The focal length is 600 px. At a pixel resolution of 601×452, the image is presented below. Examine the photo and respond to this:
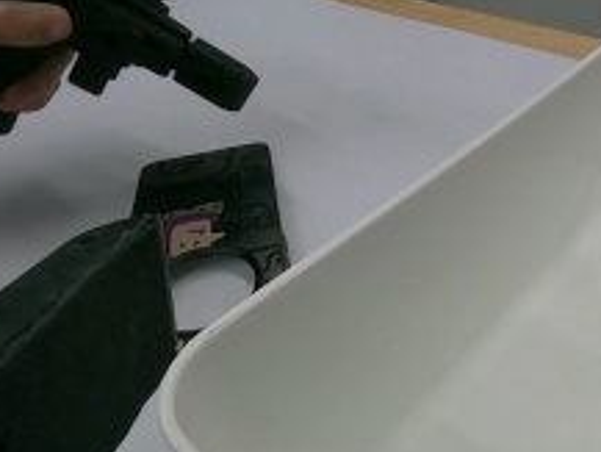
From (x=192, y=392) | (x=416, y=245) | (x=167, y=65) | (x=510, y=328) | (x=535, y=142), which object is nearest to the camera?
(x=192, y=392)

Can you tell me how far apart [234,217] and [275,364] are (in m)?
0.172

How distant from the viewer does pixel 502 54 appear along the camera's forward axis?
0.465 meters

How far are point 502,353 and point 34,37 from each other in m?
0.252

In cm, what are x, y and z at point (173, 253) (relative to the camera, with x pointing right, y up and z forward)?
(-5.9, -1.3, 30.9)

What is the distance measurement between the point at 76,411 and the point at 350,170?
298 mm

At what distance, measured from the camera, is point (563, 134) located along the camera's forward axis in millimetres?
227

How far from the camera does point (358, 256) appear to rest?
167 millimetres

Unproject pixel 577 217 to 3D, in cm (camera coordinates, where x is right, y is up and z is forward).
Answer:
(13.0, 0.4, 26.6)

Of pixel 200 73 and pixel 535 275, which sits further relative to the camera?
pixel 200 73

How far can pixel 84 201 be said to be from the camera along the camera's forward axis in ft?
1.268

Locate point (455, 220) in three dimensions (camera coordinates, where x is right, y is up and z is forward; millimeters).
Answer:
(52, 2, 195)

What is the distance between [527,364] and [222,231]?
0.537 ft

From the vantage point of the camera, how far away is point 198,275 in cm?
30.9

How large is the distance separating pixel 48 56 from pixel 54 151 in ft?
0.419

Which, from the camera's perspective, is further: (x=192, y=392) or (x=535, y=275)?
(x=535, y=275)

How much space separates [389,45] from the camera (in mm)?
511

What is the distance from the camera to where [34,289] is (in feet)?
0.241

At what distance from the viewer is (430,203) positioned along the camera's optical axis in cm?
18.1

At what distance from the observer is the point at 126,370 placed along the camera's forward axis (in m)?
0.084

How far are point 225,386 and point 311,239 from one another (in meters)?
0.172

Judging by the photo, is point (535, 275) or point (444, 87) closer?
point (535, 275)

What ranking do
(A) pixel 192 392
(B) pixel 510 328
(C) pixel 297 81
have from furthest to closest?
(C) pixel 297 81 > (B) pixel 510 328 > (A) pixel 192 392
